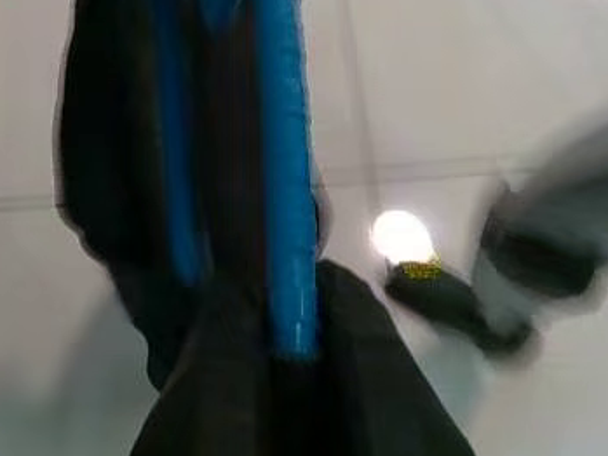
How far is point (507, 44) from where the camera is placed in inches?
38.20

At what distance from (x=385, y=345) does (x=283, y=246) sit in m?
0.02

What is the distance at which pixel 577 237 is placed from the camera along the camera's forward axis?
49.5 cm

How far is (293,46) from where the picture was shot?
10.6 cm

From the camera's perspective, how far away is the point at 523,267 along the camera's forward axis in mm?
546

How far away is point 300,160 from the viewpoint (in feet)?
0.32

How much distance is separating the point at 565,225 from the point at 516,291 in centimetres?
9.9

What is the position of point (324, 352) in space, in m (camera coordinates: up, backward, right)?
(-0.014, -0.084, 0.002)

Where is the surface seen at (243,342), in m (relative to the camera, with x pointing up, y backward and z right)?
(-0.013, -0.079, -0.007)

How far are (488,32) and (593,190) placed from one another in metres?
0.60

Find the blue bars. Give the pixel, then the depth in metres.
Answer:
(274, 117), 0.099 metres

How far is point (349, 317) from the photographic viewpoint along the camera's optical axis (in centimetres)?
8.5

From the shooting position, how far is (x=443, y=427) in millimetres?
74

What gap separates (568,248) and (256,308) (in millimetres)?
467

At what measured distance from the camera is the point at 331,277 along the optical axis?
0.305ft
